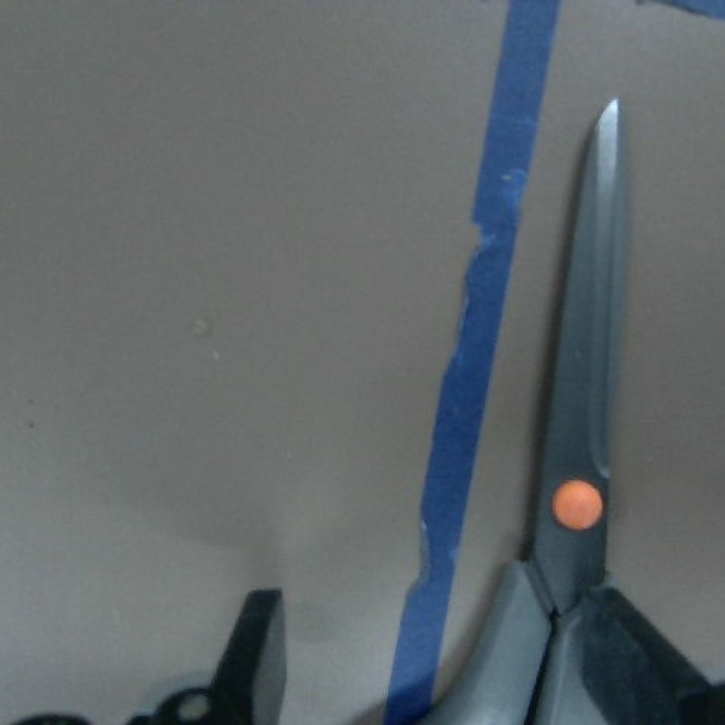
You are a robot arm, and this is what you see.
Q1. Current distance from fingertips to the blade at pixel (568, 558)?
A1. Close to 0.035 m.

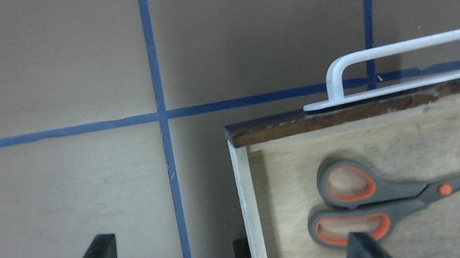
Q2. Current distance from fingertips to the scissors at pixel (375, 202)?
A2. Close to 0.219 m.

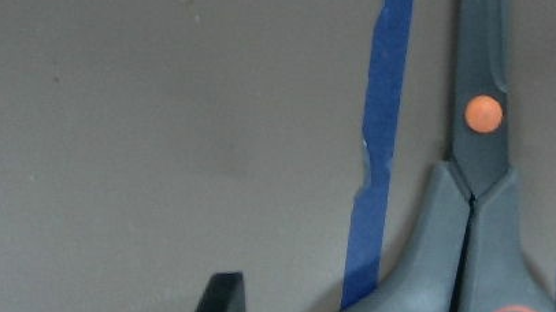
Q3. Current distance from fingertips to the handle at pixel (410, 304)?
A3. Close to 0.029 m.

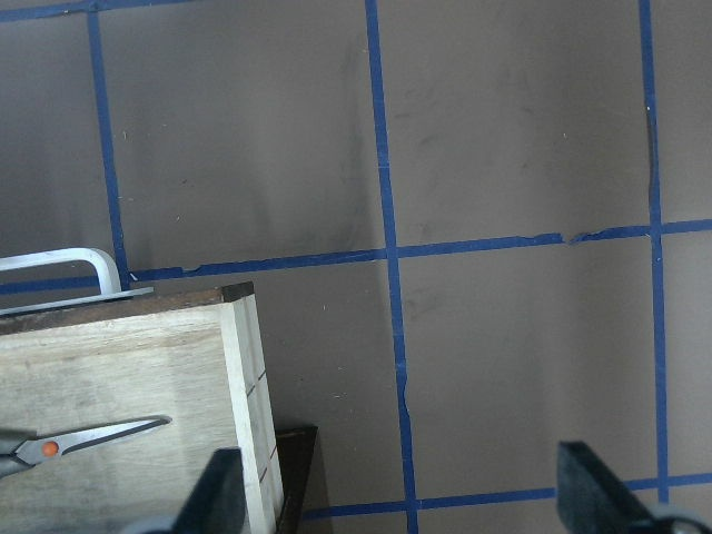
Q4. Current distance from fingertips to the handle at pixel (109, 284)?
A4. Close to 0.230 m.

